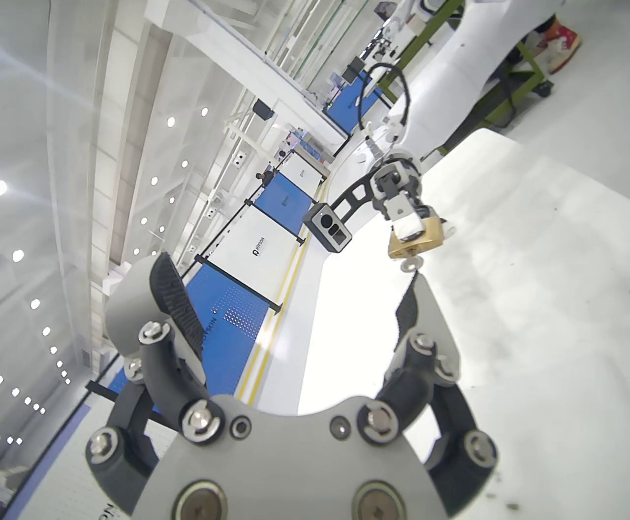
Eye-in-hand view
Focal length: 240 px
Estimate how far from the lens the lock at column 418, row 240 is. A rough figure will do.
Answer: about 0.2 meters
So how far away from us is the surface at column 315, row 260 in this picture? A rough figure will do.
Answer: about 2.9 meters
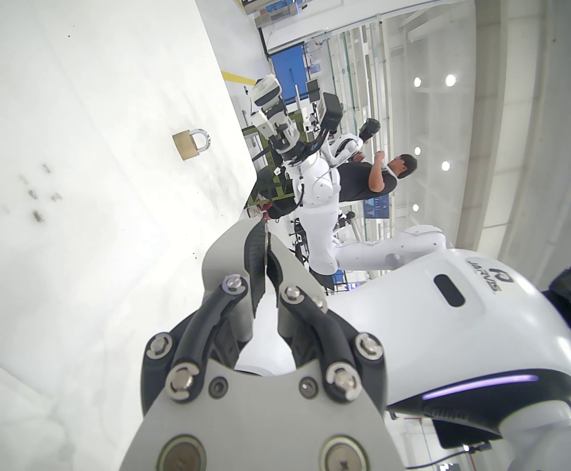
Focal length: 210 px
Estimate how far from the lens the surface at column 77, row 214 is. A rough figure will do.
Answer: about 0.2 meters
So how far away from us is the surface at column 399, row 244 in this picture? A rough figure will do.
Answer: about 0.6 meters
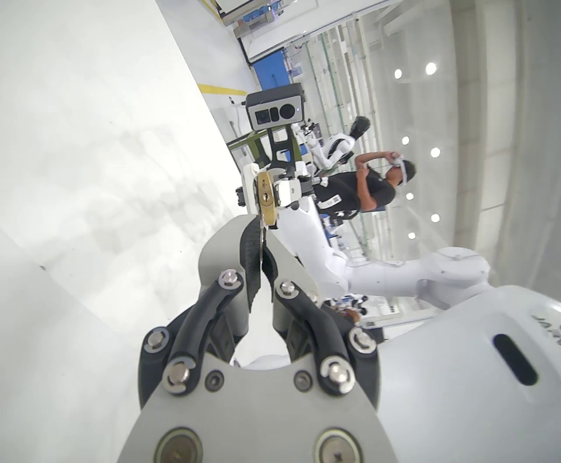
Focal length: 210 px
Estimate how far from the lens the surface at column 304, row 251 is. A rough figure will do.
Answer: about 0.4 meters
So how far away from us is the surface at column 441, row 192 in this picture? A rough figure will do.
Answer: about 4.9 meters
